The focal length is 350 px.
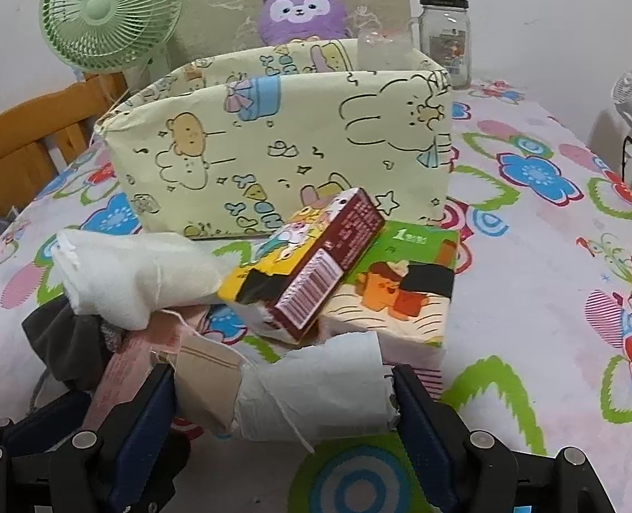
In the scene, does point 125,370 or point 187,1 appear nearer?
point 125,370

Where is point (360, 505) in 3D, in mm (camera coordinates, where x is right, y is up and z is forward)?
(18, -88, 100)

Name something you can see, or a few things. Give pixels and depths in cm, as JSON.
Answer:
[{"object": "flowered bedsheet", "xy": [568, 344], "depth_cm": 13.6}, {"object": "yellow cloth bin", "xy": [280, 154], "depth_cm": 17.3}]

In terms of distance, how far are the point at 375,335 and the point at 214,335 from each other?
8.5 cm

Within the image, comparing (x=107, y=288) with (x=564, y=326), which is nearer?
(x=107, y=288)

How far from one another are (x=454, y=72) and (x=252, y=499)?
0.528 m

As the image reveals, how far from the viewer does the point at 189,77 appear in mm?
263

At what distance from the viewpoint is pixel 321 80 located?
0.146m

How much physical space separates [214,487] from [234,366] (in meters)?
0.053

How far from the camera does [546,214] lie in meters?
0.209

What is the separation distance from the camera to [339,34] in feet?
1.436

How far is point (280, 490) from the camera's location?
10.7 centimetres

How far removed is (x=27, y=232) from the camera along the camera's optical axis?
11.30 inches

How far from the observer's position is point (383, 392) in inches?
4.02

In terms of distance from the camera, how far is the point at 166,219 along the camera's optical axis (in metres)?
0.205

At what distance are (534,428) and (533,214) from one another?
0.507 feet

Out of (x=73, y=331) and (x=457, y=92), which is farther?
(x=457, y=92)

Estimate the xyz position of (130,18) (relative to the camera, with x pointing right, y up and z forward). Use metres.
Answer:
(-0.225, 0.313, 0.320)
